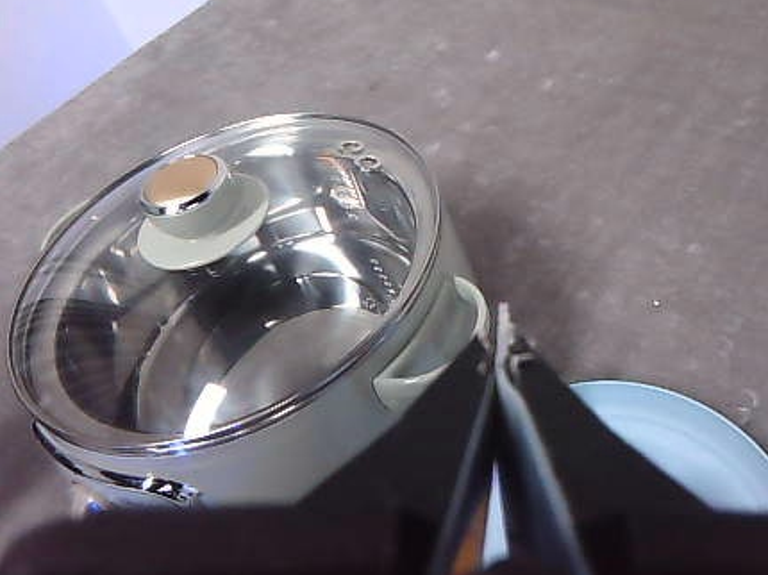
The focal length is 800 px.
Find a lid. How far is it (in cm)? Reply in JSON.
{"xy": [252, 261], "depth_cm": 51.9}
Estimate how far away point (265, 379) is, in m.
0.52
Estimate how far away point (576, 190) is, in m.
0.62
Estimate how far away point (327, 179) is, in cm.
50.0
